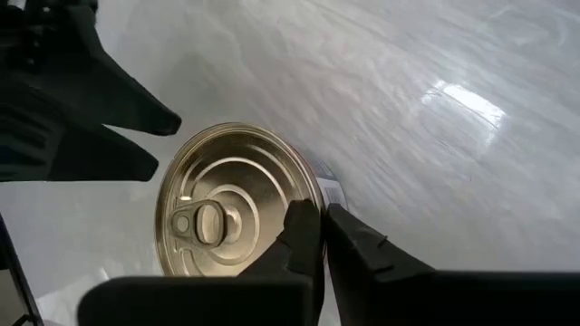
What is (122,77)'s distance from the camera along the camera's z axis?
149 mm

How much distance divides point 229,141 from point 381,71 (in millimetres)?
76

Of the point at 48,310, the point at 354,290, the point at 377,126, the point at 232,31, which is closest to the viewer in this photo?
the point at 354,290

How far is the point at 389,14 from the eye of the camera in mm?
134

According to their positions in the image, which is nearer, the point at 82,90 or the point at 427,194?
the point at 427,194

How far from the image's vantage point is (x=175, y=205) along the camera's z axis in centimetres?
12.3

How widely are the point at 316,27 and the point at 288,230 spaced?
11.4 centimetres

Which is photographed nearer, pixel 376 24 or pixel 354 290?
pixel 354 290

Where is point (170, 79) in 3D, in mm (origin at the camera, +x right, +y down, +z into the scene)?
(-83, -58, 198)

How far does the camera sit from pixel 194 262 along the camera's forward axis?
115 mm

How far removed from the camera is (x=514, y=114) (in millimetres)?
109

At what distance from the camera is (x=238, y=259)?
0.108 m

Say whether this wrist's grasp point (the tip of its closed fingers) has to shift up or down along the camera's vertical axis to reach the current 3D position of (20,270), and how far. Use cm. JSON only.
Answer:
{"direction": "down", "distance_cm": 8.2}

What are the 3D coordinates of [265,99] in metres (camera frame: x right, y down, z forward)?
(-0.016, -0.036, 0.162)

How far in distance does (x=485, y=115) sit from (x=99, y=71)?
17.8cm

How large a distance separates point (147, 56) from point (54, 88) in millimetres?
77

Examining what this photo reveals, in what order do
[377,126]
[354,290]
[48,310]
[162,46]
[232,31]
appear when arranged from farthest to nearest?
[48,310], [162,46], [232,31], [377,126], [354,290]

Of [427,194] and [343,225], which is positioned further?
[427,194]

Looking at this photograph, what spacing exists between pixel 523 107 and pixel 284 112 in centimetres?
10.2

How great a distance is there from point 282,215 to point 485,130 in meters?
0.085

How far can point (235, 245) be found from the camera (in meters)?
0.109

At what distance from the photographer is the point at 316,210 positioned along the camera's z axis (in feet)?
0.321

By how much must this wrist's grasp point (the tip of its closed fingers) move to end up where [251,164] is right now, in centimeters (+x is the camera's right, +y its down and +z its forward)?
(-2.6, -1.8, 0.2)

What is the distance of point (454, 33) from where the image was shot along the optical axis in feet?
0.397

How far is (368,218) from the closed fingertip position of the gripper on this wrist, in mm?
32

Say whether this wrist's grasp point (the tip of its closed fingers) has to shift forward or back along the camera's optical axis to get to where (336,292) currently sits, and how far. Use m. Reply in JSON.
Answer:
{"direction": "back", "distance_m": 0.023}

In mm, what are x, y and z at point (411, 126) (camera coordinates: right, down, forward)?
(51, -16, 126)
